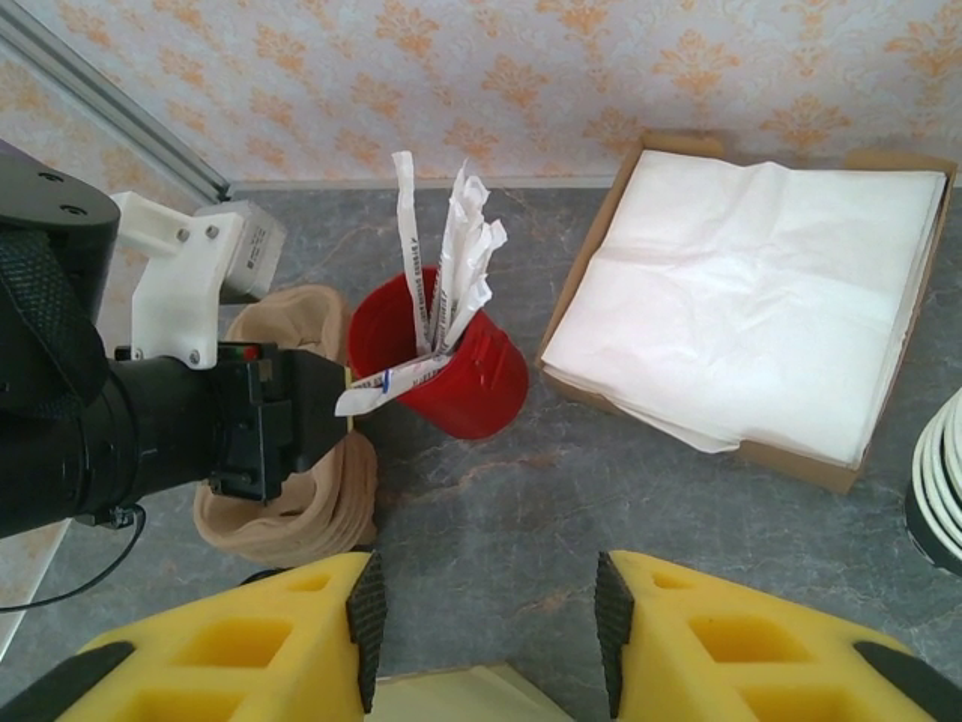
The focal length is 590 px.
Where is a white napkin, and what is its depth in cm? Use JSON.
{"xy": [740, 309], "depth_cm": 38.6}
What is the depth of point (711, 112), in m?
0.45
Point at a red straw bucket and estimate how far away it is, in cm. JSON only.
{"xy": [472, 399], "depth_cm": 41.2}
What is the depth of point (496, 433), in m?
0.47
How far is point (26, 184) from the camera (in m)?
0.17
